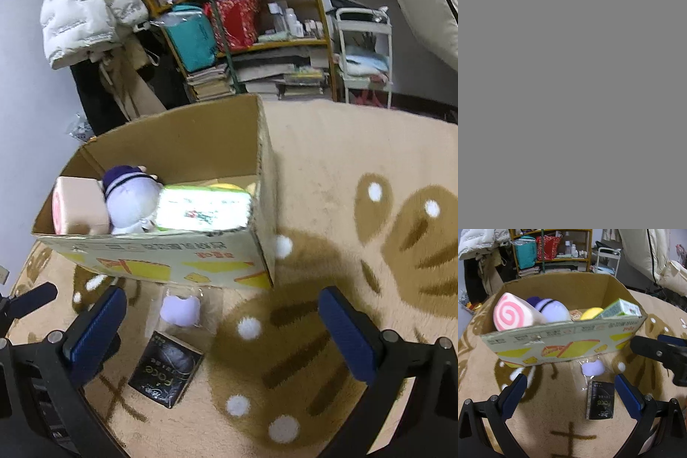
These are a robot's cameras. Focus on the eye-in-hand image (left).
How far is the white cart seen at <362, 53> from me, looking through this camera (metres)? 0.587 m
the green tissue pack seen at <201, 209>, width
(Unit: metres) 0.026 m
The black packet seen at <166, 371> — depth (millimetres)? 162 mm
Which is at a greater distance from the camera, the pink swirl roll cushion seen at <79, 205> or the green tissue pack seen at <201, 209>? the pink swirl roll cushion
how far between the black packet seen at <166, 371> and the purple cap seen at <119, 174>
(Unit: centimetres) 20.8 cm
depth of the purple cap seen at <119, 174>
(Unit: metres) 0.238 m
